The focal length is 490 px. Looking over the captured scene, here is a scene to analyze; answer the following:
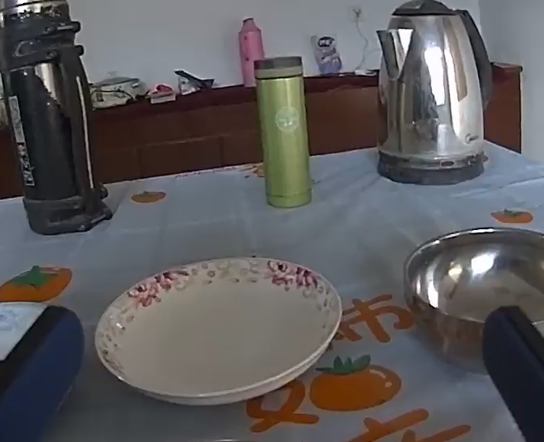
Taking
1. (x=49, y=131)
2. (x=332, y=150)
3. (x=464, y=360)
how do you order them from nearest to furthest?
1. (x=464, y=360)
2. (x=49, y=131)
3. (x=332, y=150)

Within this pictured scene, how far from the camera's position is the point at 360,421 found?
0.259m

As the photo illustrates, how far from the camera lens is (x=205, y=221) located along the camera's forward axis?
591mm

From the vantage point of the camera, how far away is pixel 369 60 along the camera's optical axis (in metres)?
2.590

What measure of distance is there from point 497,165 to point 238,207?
1.279 feet

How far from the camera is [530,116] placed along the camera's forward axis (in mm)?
2256

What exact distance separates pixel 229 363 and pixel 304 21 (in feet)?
8.114

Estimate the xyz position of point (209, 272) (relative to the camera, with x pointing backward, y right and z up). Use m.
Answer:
(-0.411, -0.054, -0.044)

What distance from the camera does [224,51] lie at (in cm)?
250.8

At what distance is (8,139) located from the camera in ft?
7.064

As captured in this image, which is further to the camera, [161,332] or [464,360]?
[161,332]

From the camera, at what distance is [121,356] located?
320 millimetres

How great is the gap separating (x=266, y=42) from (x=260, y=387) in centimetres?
248.7

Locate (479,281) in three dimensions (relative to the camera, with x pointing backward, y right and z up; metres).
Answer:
(-0.314, 0.143, -0.045)

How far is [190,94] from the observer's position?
2457mm

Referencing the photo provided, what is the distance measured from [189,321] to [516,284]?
0.822 ft

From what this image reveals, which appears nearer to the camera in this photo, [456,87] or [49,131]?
[49,131]

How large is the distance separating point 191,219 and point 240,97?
183.4 centimetres

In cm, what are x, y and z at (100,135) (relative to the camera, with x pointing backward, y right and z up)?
(-223.6, -84.3, 40.4)

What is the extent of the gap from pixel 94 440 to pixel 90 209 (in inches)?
15.60

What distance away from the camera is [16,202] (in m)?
0.765

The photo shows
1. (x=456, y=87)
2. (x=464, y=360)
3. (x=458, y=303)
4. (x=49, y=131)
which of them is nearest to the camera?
(x=464, y=360)

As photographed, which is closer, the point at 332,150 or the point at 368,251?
the point at 368,251
